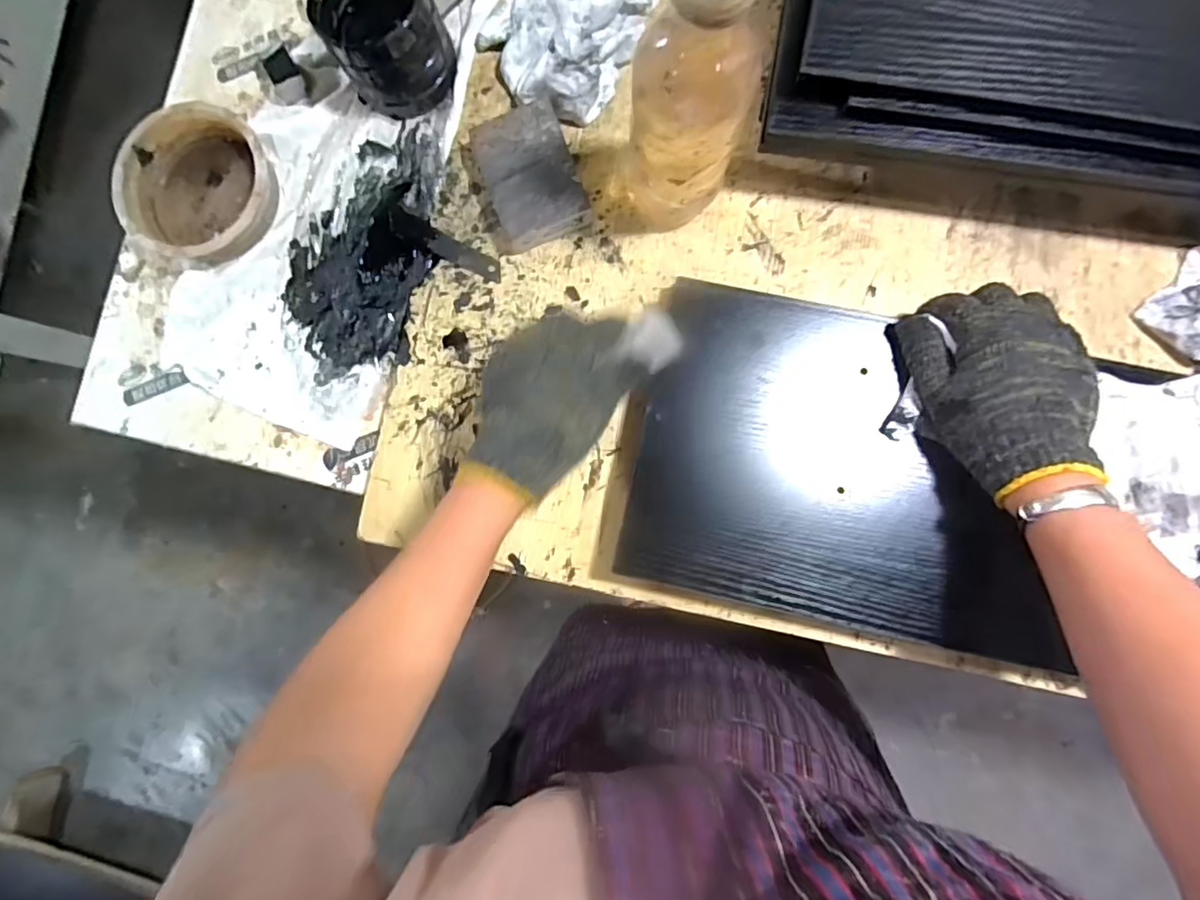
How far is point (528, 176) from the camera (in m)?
0.432
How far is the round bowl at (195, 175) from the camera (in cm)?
47.6
